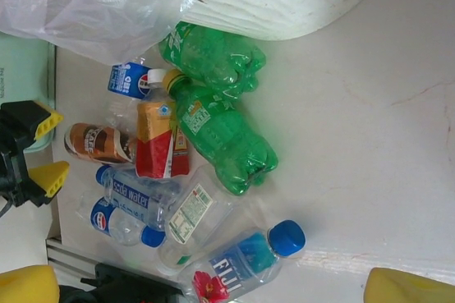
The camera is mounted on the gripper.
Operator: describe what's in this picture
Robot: A pile of used plastic bottles, a can and a small carton lies on a pale surface, with yellow-tipped gripper parts and a plastic bag at the edges.
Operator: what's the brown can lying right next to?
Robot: A red and orange carton
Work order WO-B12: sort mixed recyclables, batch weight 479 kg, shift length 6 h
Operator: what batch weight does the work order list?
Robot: The work order lists a batch weight of 479 kg.
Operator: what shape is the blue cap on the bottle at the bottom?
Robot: Round, like a short cylinder
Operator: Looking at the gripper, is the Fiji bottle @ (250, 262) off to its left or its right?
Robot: Right
